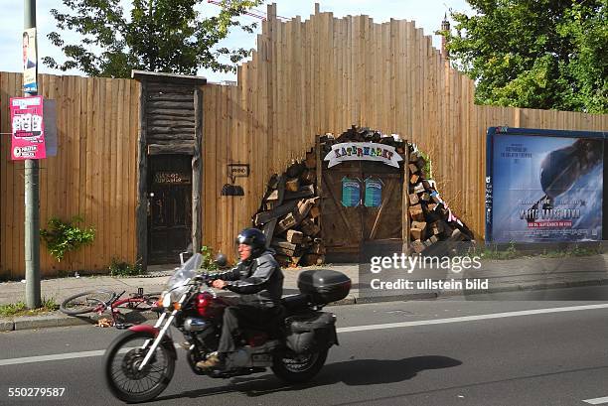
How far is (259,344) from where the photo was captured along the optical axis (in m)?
6.12

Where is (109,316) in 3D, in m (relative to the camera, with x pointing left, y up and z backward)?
(2.71, -1.58, -9.45)

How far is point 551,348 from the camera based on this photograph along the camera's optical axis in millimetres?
7871

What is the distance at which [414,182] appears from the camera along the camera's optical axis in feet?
51.7

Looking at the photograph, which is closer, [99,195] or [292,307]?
[292,307]

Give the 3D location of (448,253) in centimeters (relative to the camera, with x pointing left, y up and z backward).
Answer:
(-335, -117, -1568)

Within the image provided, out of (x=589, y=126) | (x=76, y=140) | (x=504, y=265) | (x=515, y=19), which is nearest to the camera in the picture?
(x=76, y=140)

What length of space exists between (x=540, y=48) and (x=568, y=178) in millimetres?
6771

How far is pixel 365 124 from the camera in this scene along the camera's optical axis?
15312mm

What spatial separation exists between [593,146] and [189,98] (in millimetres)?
11424

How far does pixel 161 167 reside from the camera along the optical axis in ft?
43.8

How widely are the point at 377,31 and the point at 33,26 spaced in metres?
8.31

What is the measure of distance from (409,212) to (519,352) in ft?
26.9

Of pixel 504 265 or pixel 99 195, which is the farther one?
pixel 504 265

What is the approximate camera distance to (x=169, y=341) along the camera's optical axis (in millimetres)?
5824

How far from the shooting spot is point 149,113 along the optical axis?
13.1 metres

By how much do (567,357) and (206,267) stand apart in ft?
24.9

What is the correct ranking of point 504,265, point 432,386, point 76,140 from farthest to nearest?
point 504,265
point 76,140
point 432,386

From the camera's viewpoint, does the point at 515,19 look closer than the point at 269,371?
No

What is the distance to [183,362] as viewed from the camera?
7148mm

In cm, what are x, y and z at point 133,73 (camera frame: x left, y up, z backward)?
(322, 244, -1280)

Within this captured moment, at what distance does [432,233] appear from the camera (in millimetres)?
15984

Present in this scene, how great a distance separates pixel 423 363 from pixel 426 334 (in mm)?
1618
